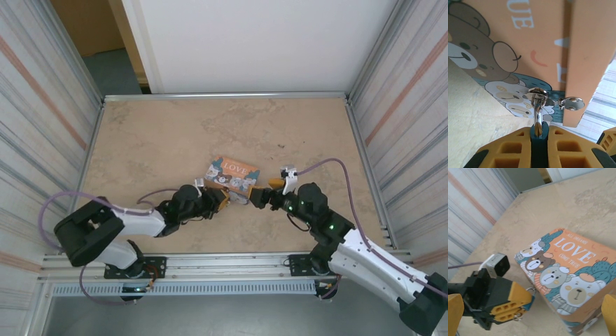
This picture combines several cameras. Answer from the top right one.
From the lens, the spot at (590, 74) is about 57 mm away.
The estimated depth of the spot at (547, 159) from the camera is 70 mm.
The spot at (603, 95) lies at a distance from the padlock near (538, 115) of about 652 mm.
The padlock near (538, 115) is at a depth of 81 mm.
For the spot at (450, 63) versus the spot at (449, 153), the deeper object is the spot at (449, 153).
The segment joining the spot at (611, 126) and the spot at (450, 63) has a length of 693 mm.
